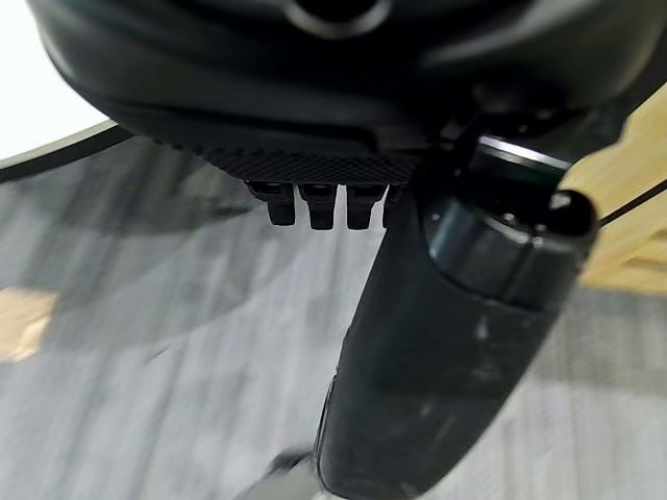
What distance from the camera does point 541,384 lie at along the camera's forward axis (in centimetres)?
61.0

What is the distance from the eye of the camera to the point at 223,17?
4.1cm

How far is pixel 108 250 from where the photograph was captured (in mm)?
672

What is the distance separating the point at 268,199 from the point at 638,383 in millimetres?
825

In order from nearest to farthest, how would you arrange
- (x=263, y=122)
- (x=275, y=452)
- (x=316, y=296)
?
(x=263, y=122), (x=275, y=452), (x=316, y=296)

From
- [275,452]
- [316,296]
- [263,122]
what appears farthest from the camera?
[316,296]

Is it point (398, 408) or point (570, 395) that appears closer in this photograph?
point (398, 408)

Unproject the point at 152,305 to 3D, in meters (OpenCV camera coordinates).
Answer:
(-0.390, 0.085, 0.633)

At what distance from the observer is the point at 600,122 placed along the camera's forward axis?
5.0cm

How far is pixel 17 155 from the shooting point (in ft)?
0.972

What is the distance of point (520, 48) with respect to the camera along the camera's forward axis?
0.042 meters

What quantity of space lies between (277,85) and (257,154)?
0.025 metres

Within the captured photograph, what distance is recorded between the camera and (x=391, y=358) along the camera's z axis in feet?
0.225

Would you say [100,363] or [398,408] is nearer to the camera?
[398,408]

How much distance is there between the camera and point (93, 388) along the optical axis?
574 mm

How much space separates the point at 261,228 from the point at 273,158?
0.658 m

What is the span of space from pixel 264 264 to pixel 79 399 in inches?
15.89

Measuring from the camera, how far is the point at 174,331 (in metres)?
0.617

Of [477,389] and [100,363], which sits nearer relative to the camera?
[477,389]

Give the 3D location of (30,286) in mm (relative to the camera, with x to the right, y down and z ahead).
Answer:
(-643, 47, 636)

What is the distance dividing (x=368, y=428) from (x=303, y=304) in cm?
57.6

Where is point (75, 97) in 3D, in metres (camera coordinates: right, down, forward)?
(-0.291, -0.178, 0.335)
